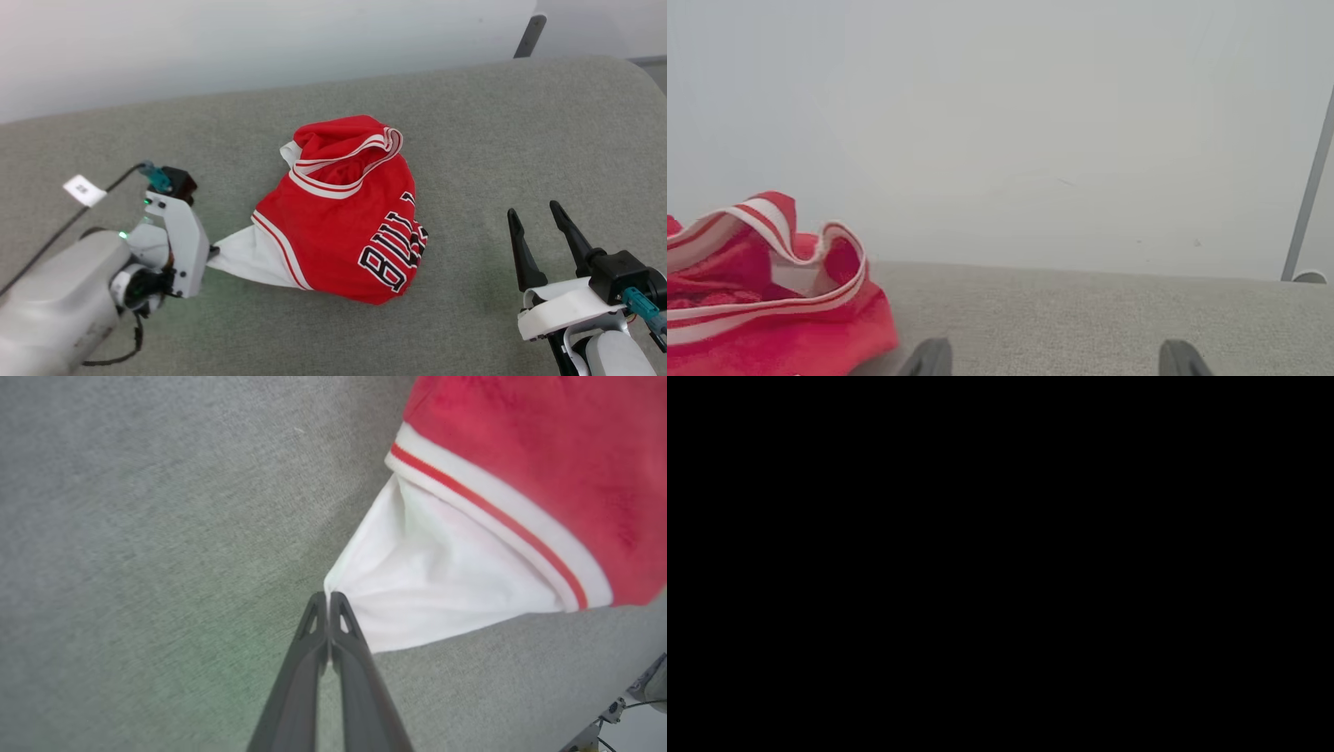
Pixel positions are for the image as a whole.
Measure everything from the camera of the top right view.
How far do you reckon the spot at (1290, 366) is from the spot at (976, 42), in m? The distance is about 0.401 meters.
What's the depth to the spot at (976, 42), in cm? It's roughly 54.0 centimeters from the lens.
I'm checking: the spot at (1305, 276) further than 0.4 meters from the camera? yes
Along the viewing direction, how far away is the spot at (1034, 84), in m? About 0.544 meters from the camera.
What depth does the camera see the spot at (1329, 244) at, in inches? 23.3 inches or so.
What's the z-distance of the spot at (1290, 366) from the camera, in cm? Depth: 27.2 centimeters.
